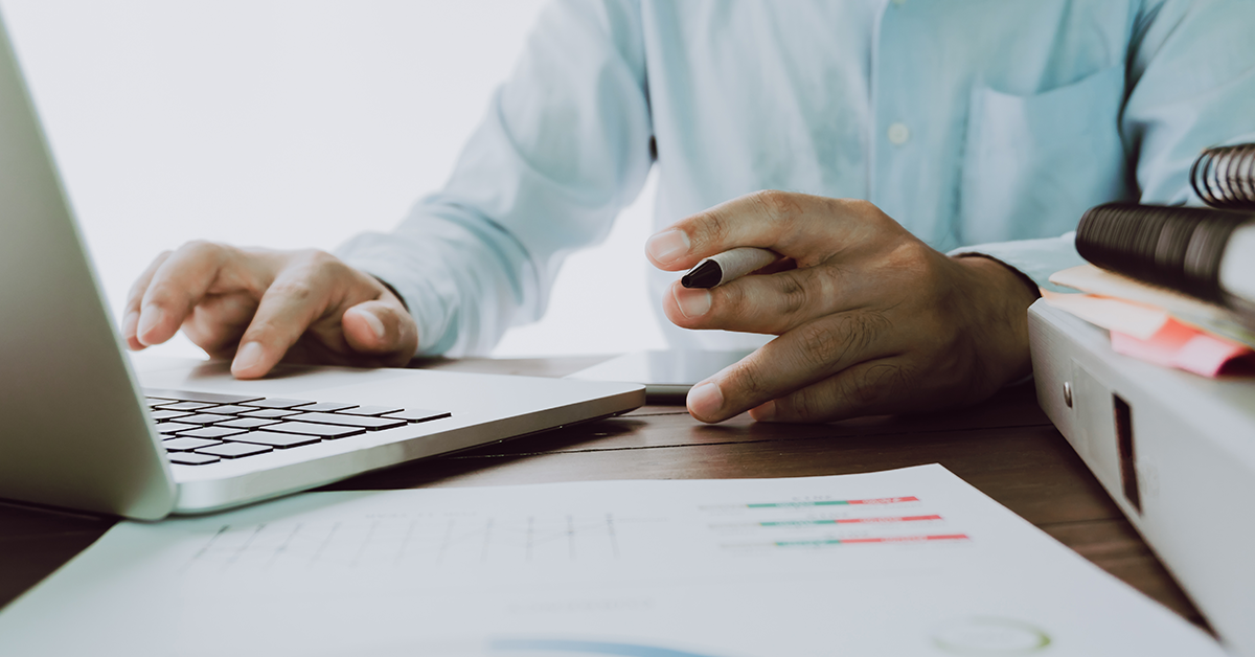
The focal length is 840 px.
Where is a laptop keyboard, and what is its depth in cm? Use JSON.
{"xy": [263, 424], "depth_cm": 36.2}
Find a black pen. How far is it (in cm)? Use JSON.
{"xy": [728, 267], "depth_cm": 39.6}
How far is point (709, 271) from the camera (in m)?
0.388
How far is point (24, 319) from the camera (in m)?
0.268
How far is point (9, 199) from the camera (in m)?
0.243
